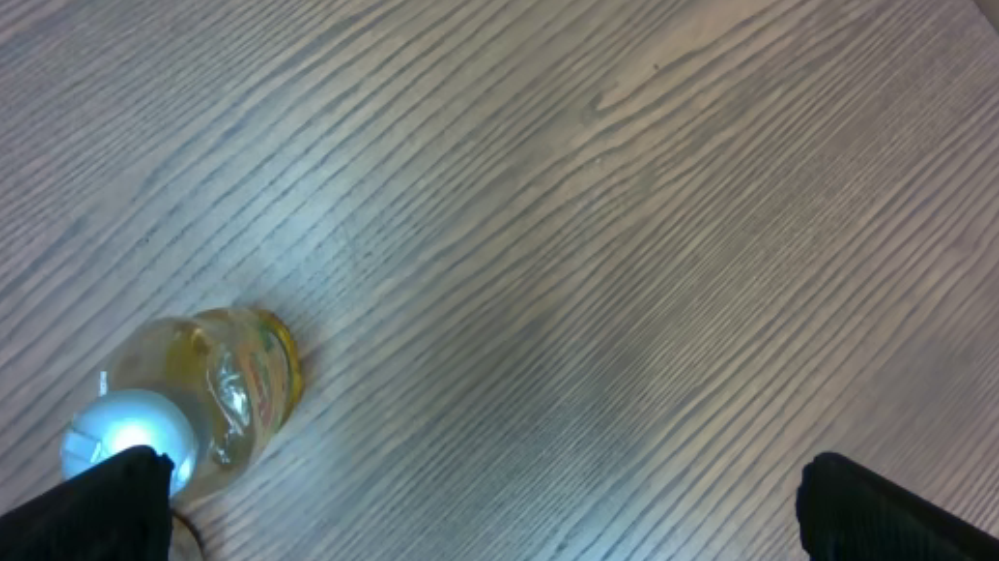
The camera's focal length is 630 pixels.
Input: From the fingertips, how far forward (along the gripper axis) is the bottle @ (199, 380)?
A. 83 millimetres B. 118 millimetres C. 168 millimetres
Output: A.
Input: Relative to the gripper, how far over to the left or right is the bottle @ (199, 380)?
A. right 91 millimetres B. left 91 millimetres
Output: B.
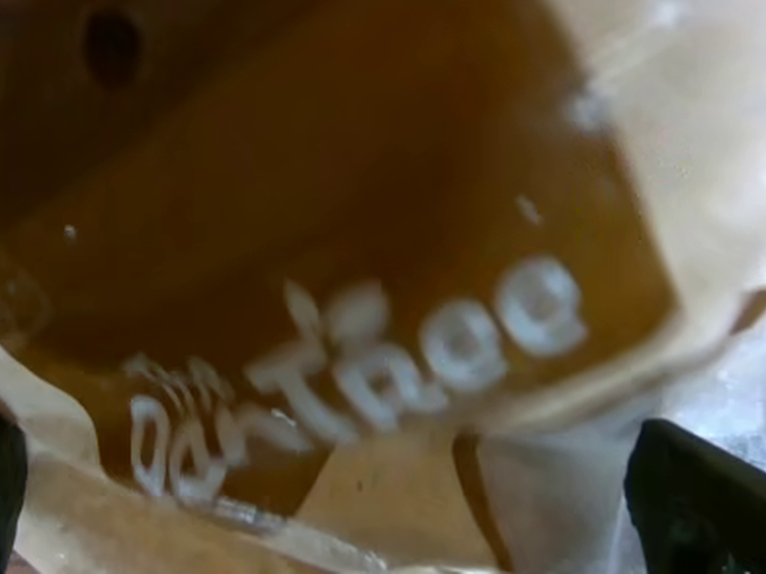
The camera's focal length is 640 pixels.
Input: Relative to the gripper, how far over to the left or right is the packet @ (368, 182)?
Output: Right 7 millimetres
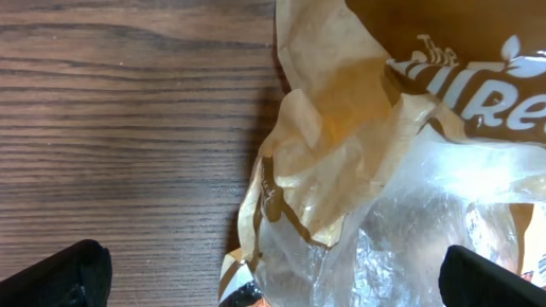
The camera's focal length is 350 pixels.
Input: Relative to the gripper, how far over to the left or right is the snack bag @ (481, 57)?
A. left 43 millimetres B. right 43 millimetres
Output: B.
